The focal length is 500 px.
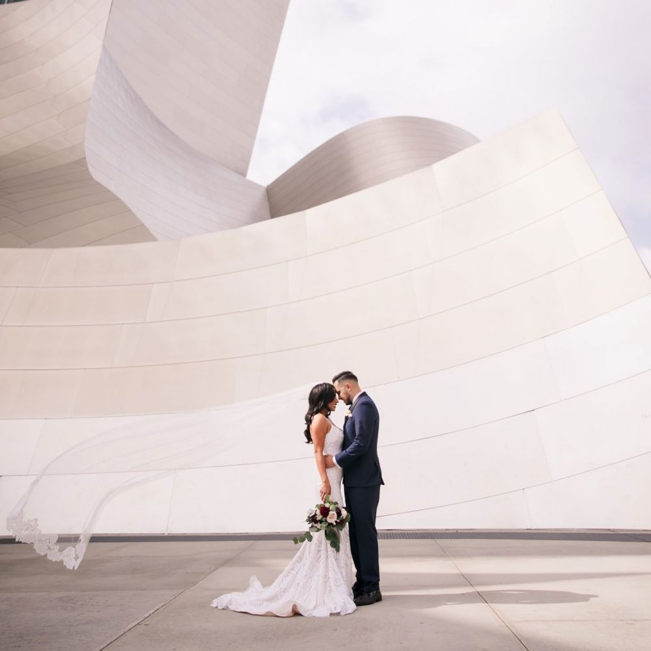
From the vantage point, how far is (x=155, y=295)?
35.1 feet

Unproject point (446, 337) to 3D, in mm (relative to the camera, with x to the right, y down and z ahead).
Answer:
(2032, 203, 8484)

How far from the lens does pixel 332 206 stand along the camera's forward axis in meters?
10.6

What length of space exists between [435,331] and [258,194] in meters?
24.0

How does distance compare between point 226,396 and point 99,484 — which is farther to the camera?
point 226,396

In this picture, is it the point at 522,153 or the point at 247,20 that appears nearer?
the point at 522,153

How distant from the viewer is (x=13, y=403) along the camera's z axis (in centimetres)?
962

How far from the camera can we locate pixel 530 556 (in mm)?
5086

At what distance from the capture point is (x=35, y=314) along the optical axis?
1066cm

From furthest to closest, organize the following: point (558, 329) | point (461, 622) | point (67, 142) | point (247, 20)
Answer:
point (247, 20)
point (67, 142)
point (558, 329)
point (461, 622)

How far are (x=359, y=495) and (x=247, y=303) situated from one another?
22.3ft

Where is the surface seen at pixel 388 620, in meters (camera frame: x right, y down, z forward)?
(0.39, 1.82, 3.10)

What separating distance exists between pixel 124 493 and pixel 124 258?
5300 millimetres

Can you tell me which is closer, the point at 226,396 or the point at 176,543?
the point at 176,543

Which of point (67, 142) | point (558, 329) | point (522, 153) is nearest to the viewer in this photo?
point (558, 329)

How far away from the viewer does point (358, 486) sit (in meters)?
3.93

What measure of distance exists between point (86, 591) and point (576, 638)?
3.66m

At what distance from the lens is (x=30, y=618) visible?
3.29 meters

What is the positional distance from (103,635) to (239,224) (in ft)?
83.5

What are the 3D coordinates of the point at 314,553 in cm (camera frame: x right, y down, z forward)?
(-8, 170, 376)

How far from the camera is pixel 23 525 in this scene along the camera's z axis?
172 inches

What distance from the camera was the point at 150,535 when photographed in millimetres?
7992

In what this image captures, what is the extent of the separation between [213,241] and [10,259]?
4636 millimetres
